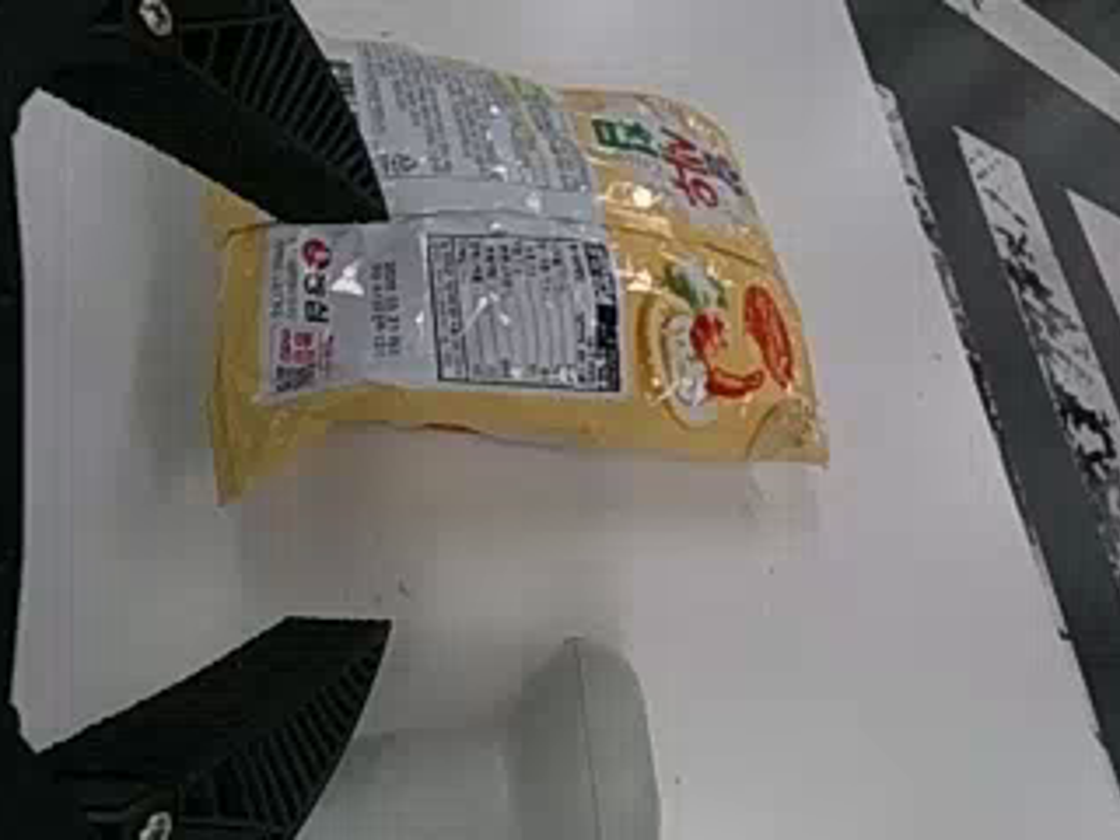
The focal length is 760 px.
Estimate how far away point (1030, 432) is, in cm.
207.5
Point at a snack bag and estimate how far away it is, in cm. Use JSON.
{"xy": [558, 306], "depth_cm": 25.7}
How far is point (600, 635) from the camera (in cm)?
28.0
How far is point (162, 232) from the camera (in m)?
0.249
